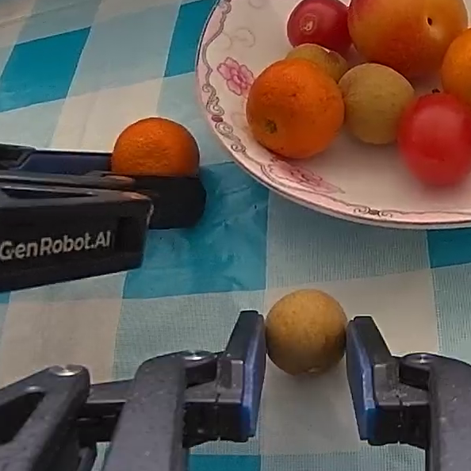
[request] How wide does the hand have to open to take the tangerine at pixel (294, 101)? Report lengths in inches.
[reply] About 1.3 inches across.
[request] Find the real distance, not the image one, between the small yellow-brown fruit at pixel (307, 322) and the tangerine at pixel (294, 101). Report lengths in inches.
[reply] ~3.0 inches
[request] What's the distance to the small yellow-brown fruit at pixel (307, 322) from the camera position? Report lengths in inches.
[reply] The small yellow-brown fruit at pixel (307, 322) sits about 5.4 inches away.
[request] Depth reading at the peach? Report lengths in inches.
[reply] Somewhere near 7.7 inches.
